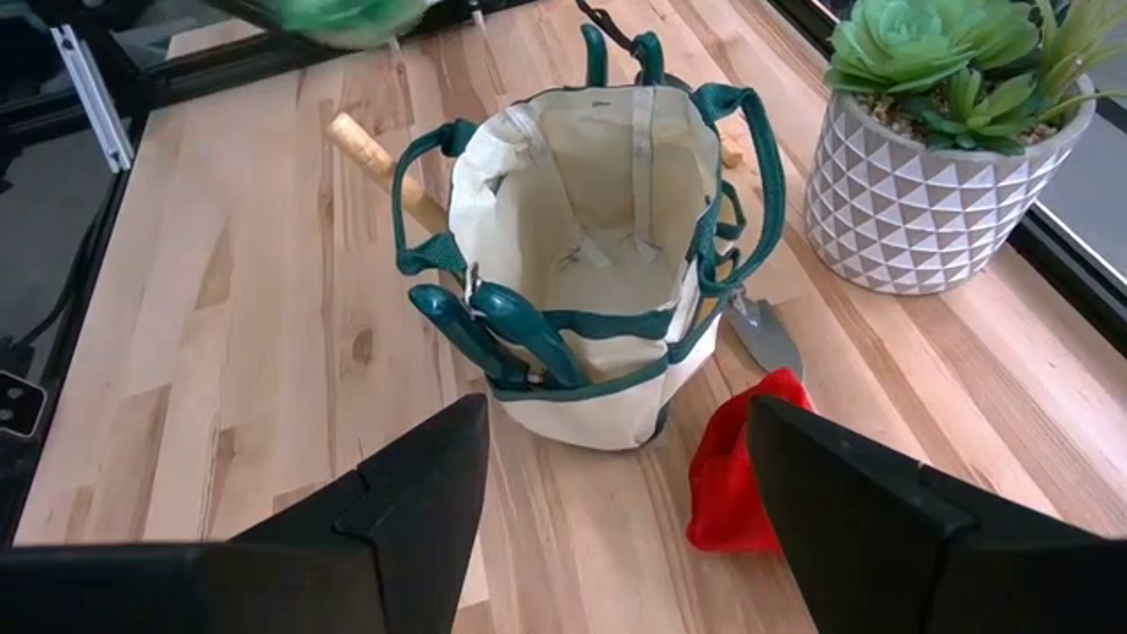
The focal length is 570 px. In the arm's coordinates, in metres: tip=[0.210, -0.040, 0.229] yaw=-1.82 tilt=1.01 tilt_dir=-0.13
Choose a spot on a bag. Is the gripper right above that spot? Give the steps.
Bag: pixel (592, 192)
Going straight down, the gripper lands at: (676, 620)
Offset right in the picture ≈ -0.032 m
Offset up in the picture ≈ 0.268 m
Picture right, in the arm's axes = (cos(yaw), sin(yaw)) = (cos(-1.82), sin(-1.82)) = (-0.247, -0.969)
Picture up, in the arm's axes = (-sin(yaw), cos(yaw)) = (0.969, -0.247)
Move = offset right · picture right + offset up · picture up = -0.032 · (-0.247, -0.969) + 0.268 · (0.969, -0.247) = (0.268, -0.035) m
Target = tip + move = (0.210, -0.040) + (0.268, -0.035) = (0.478, -0.075) m
Distance to move = √(0.268² + (-0.035)²) = 0.270 m
Lined up (within 0.02 m)? 0.270 ≥ 0.02, so no
